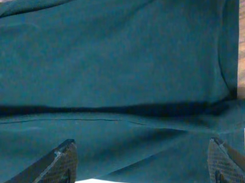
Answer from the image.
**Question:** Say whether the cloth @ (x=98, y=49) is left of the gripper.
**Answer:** yes

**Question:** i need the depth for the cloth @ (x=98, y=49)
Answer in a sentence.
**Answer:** Looking through the camera, the cloth @ (x=98, y=49) is about 286 millimetres away.

